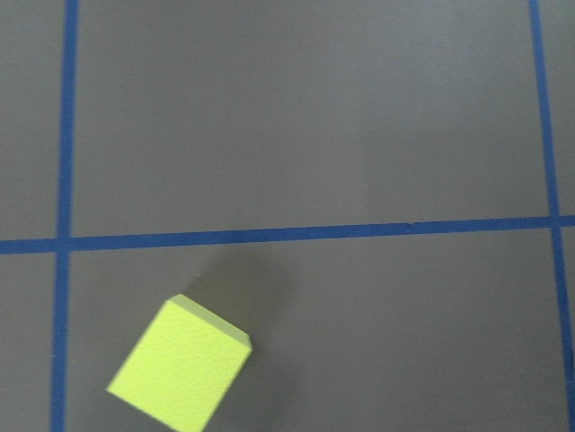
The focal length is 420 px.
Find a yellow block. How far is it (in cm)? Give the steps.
Position in the image: (182, 364)
Opposite edges: (140, 339), (225, 391)
Span in pixels = √((225 − 140)² + (391 − 339)²) = 100 px
True span ≈ 5.9 cm
Depth = focal length × true span / span in pixels = 420 × 5.9 / 100 = 24.8 cm
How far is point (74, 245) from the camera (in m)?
0.305
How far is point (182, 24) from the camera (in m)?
0.331
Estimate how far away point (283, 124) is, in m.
0.335
